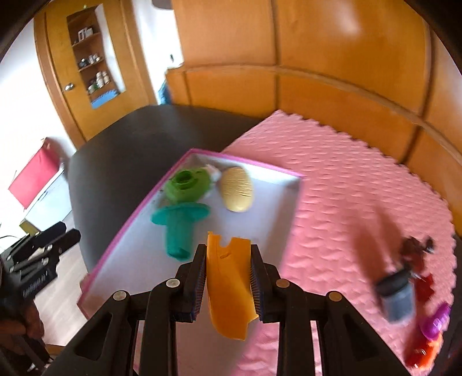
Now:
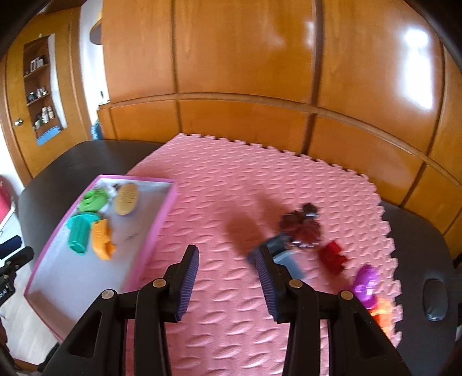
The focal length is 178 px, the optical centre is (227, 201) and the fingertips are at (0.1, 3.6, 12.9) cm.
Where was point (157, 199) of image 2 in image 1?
[280, 194]
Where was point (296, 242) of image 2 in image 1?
[411, 273]
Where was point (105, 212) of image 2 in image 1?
[207, 203]
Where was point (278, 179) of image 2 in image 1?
[388, 191]
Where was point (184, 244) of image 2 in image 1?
[314, 260]
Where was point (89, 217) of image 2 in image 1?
[192, 210]
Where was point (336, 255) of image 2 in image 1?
[428, 288]
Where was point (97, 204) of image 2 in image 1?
[198, 191]
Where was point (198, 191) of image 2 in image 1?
[320, 191]
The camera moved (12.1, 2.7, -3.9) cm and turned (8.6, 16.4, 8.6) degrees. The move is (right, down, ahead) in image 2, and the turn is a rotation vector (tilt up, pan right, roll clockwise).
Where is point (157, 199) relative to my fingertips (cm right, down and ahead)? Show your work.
Same point in image 1: (280, 194)
Lens distortion: small
With the camera's turn undone = (280, 194) rotated by (-8.6, -16.4, -8.6) degrees = (228, 217)
Parallax in x = 228 - 157 = 71 px
Pixels from centre = 228 - 227 = 1 px
Depth = (focal length * move right - pixels from centre * move ahead) / parallax = (178 * 12.1 - 1 * (-3.9)) / 71 = (2153.8 - (-3.9)) / 71 = 2157.7 / 71 = 30.4 cm
Right of the camera ~ -12.6 cm
Down from the camera ~ -0.5 cm
Offset = (right, down, depth) - fingertips = (-12.6, -0.5, 30.4) - (0.1, 3.6, 12.9) = (-12.7, -4.1, 17.5) cm
Between the fingers? no
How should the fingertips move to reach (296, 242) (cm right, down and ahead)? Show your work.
Same point in image 1: (411, 273)
Lens distortion: too large to triangulate
Estimated depth ~ 21.0 cm
Right of the camera ~ 8.7 cm
Down from the camera ~ 5.1 cm
Offset = (right, down, depth) - fingertips = (8.7, 5.1, 21.0) - (0.1, 3.6, 12.9) = (8.6, 1.5, 8.1) cm
Between the fingers? no
